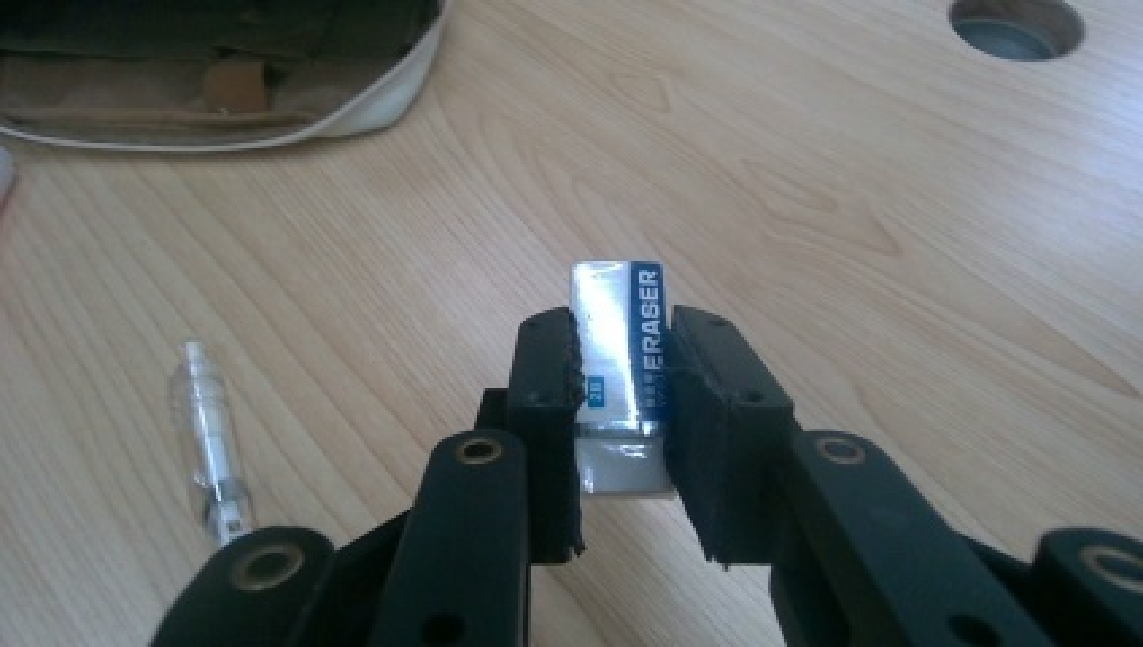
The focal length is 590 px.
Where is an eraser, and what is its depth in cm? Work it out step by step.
Pixel: (621, 354)
Edge pixels: (615, 263), (625, 495)
Apparent size = sqrt((625 - 615)**2 + (495 - 263)**2) = 232 px
Physical size ~ 3.5 cm
Distance = focal length * physical size / apparent size = 590 * 3.5 / 232 = 8.9 cm
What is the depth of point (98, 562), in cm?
16.1
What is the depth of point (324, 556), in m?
0.06
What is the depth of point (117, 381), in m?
0.19
